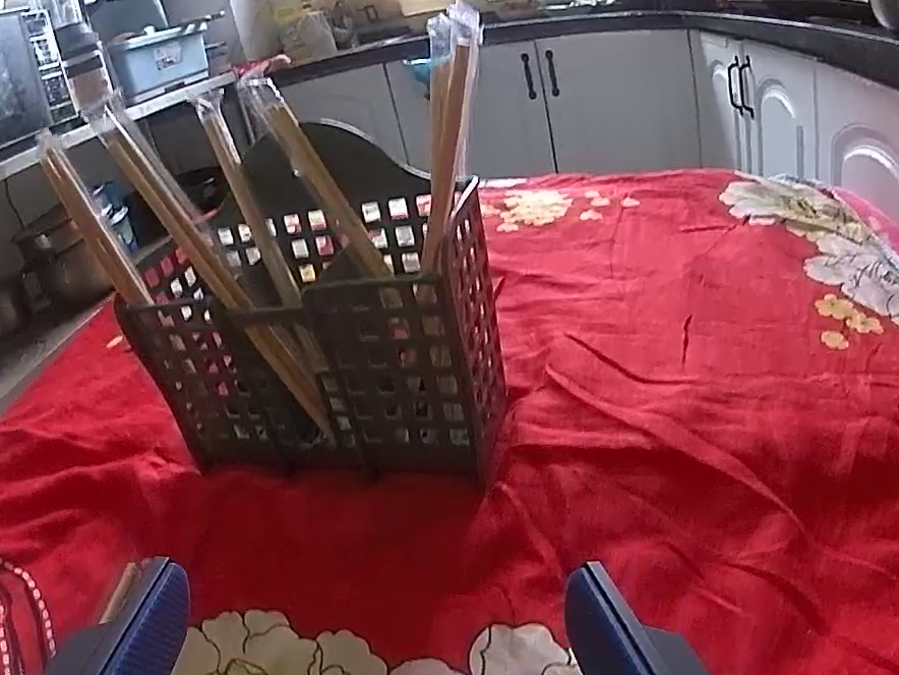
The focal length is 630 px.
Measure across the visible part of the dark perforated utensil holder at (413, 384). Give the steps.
Actual size ≈ 17.3 cm
Edges: (305, 466), (321, 123)
Apparent size = √((321 − 305)² + (466 − 123)²) = 343 px
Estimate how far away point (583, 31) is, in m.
1.31
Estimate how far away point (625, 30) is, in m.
1.28
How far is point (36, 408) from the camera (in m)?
0.46
